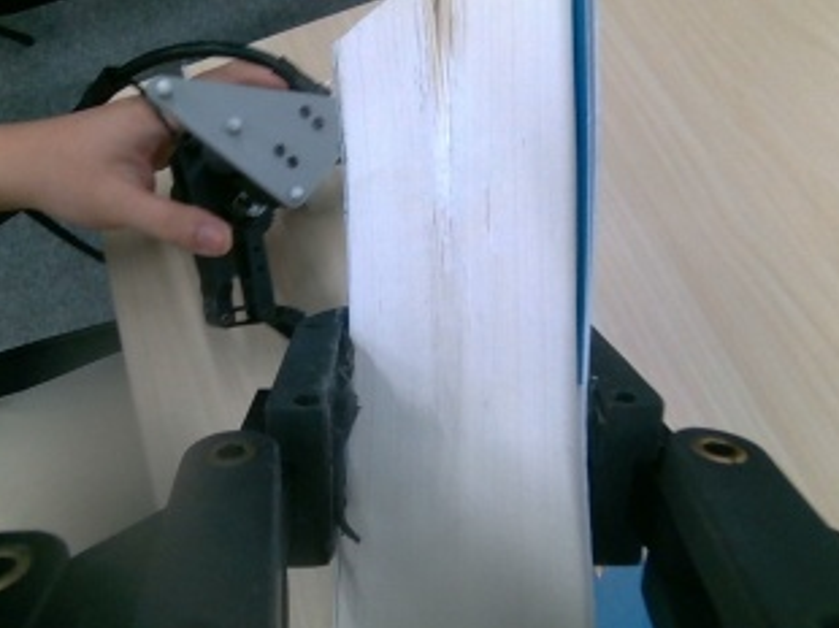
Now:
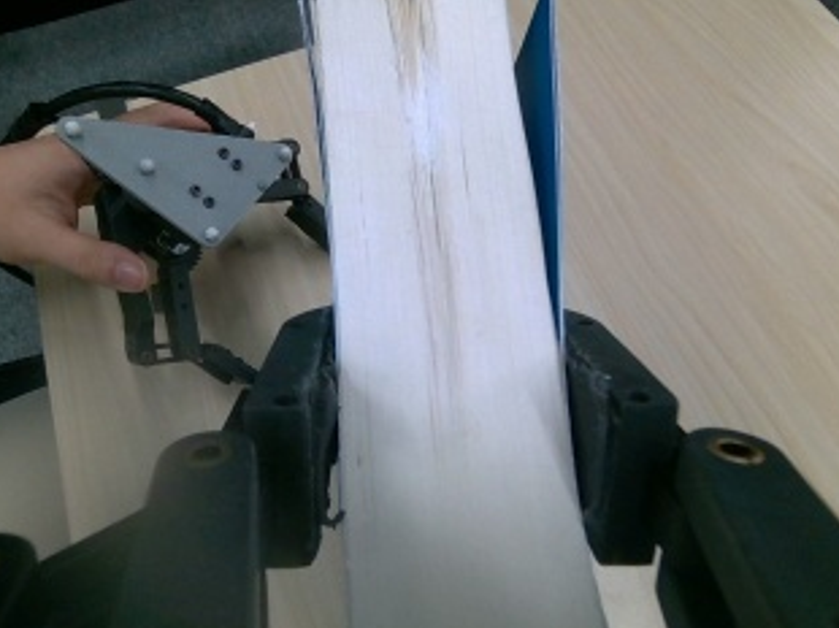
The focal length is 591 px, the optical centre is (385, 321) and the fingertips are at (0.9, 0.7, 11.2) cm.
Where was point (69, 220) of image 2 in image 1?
[147, 184]
